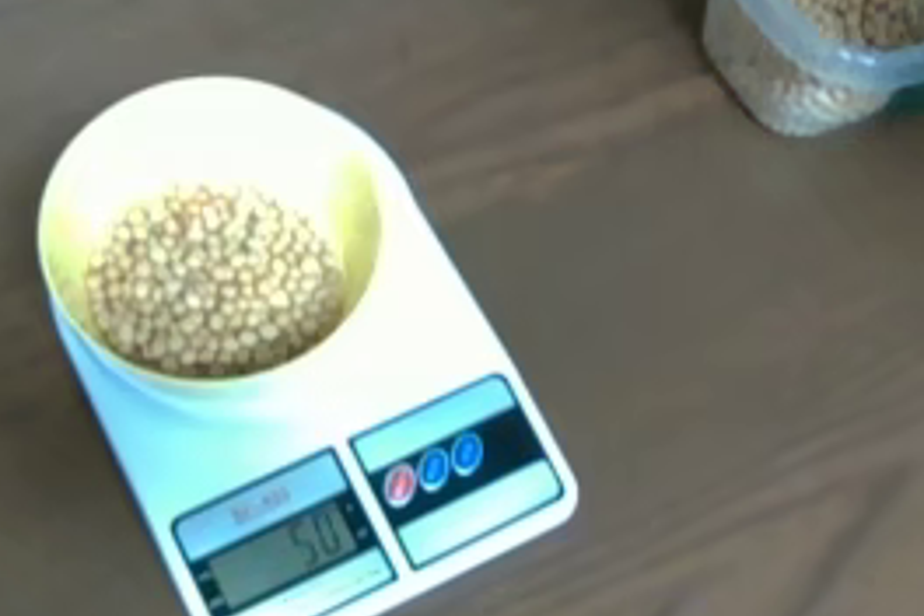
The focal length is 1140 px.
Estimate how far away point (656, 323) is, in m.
0.476
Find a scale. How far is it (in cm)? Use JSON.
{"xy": [351, 474], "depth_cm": 42.4}
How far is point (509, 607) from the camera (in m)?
0.429
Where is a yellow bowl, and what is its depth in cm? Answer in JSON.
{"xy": [211, 131], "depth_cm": 41.6}
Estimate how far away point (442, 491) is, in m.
0.426
